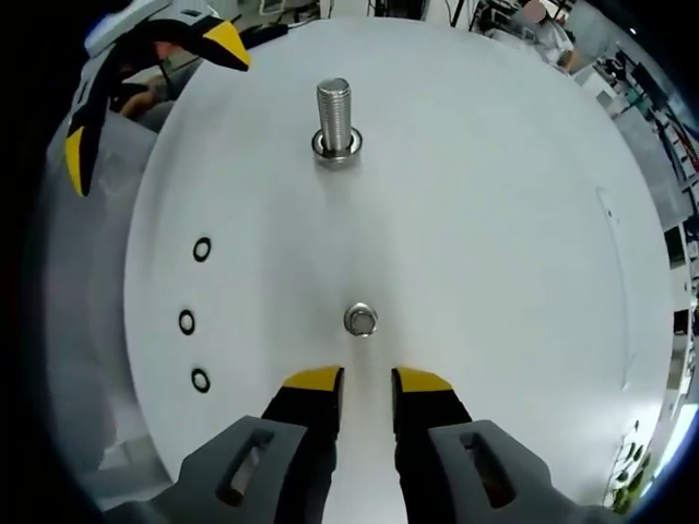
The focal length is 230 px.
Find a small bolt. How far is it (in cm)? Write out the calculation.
Pixel: (360, 320)
Edge pixels: (348, 308), (372, 332)
Apparent size = √((372 - 348)² + (332 - 308)²) = 34 px
Physical size ≈ 2.0 cm
Distance = focal length × physical size / apparent size = 230 × 2.0 / 34 = 13.5 cm
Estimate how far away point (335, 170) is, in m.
0.158
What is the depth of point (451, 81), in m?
0.193
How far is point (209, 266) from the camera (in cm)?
14.1
